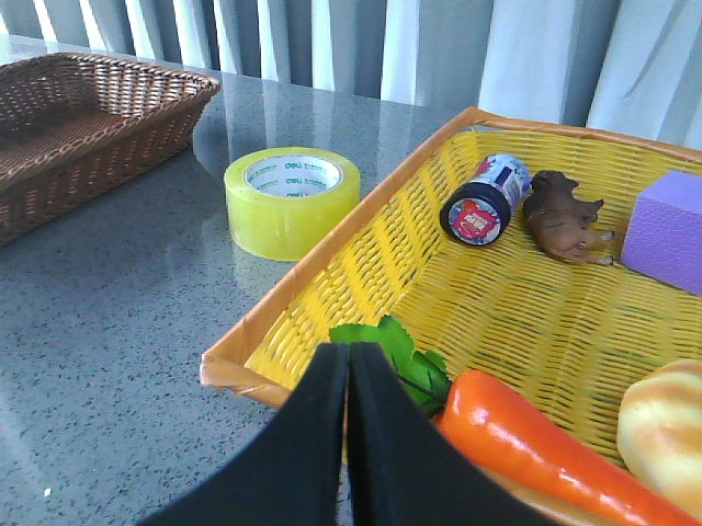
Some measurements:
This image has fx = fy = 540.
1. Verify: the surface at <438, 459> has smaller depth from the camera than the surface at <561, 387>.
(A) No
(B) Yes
(B) Yes
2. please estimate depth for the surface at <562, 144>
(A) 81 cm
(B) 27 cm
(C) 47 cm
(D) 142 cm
(C) 47 cm
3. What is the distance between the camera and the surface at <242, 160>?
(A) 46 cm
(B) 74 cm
(A) 46 cm
